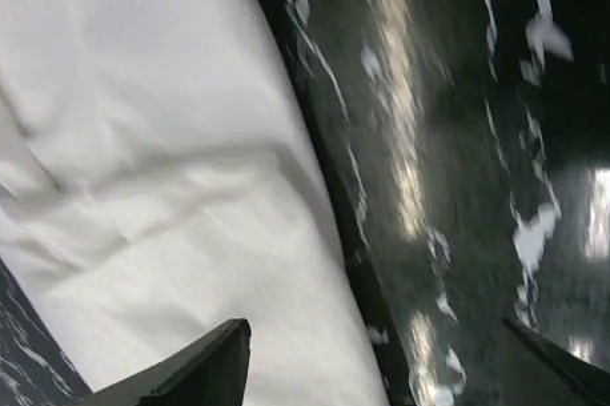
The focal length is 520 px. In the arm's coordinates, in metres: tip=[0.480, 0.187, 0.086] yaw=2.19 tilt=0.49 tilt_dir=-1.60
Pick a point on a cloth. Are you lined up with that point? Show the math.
Cloth: pixel (127, 139)
Where the gripper would land: (441, 221)
Gap right in the picture ≈ -0.142 m
Gap up in the picture ≈ 0.018 m
Picture right, in the arm's axes = (cos(yaw), sin(yaw)) = (cos(2.19), sin(2.19)) = (-0.580, 0.814)
Picture up, in the arm's axes = (-sin(yaw), cos(yaw)) = (-0.814, -0.580)
Move = gap right · picture right + gap up · picture up = -0.142 · (-0.580, 0.814) + 0.018 · (-0.814, -0.580) = (0.068, -0.126) m
New position = tip + move = (0.480, 0.187) + (0.068, -0.126) = (0.548, 0.061) m
Length of the move = √(0.068² + (-0.126)²) = 0.143 m
Lined up (within 0.02 m)? 0.143 ≥ 0.02, so no
